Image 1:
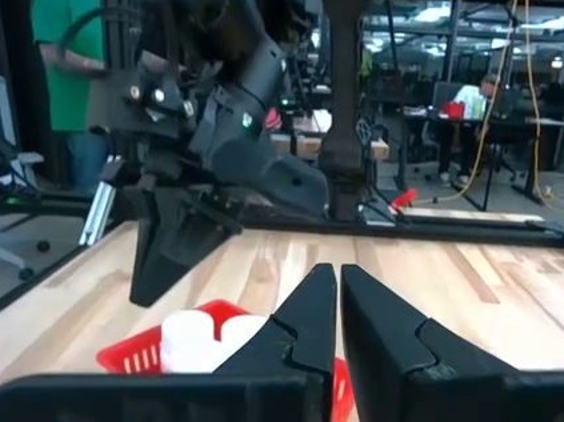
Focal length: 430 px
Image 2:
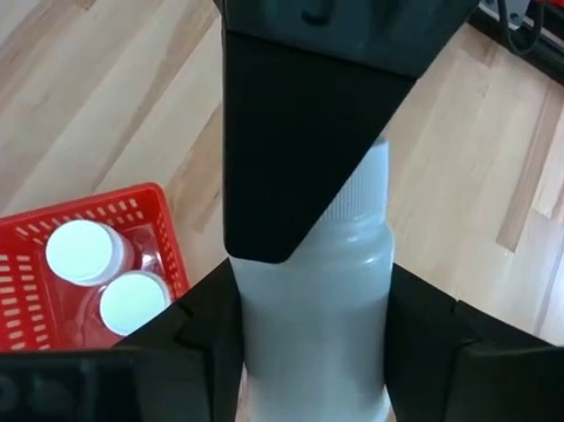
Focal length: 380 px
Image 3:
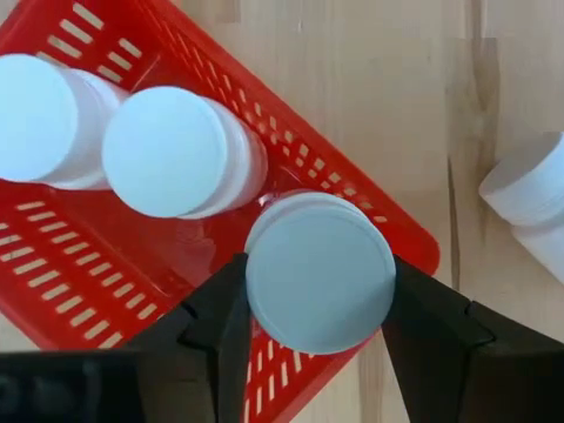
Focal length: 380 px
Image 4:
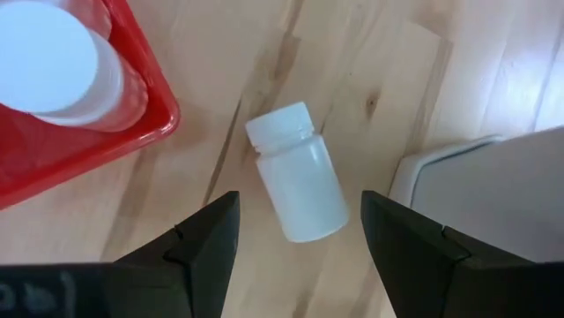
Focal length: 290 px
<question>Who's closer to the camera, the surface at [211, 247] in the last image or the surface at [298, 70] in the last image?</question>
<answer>the surface at [211, 247] in the last image</answer>
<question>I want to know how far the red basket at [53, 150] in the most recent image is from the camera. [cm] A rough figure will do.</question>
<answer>It's 15 centimeters away.</answer>
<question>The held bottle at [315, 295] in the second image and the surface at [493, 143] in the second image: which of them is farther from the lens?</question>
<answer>The farther one is the surface at [493, 143] in the second image.</answer>
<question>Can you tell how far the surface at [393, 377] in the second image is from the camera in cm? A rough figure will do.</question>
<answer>I'd estimate 8 centimeters.</answer>
